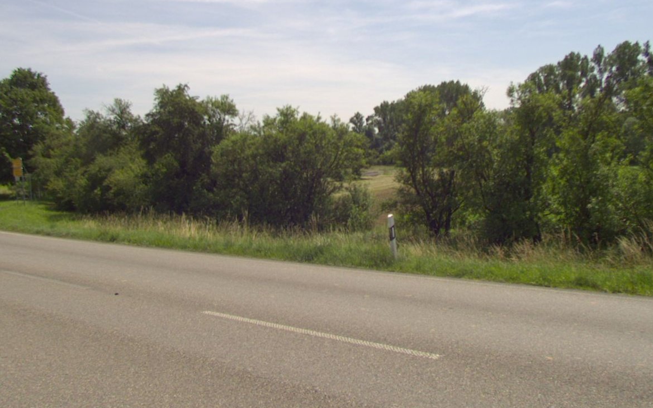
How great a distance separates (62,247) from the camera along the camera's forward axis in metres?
15.6

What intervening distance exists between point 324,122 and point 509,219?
1023 centimetres

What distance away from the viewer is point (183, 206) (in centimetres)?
2913

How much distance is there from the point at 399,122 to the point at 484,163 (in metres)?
3.68

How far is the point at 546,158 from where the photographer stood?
17.2 metres

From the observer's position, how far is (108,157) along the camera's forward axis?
133ft

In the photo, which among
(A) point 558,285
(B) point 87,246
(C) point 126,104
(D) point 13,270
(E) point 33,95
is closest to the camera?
(A) point 558,285

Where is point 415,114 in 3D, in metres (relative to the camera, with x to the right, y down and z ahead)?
(2.99, -2.94, 19.03)

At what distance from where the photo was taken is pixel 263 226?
23.9 metres

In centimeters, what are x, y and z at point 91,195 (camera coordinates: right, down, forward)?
(-1497, -49, 3464)

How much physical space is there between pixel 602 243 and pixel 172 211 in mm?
20337

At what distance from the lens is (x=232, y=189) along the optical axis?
82.2 ft

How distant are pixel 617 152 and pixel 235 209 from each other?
48.6 ft

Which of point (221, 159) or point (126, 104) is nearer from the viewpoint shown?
point (221, 159)

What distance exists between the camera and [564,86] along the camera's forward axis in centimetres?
1664

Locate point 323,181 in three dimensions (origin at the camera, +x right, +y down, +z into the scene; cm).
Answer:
(-14, -98, 2461)

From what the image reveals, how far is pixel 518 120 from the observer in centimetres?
1774

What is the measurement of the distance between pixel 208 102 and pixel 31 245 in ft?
44.9

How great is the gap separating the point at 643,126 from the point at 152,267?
42.2 feet

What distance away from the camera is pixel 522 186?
17589 millimetres

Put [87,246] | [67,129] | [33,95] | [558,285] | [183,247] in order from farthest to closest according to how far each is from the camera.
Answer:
[33,95]
[67,129]
[87,246]
[183,247]
[558,285]

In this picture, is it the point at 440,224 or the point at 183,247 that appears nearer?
the point at 183,247

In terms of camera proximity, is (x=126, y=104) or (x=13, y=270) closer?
(x=13, y=270)
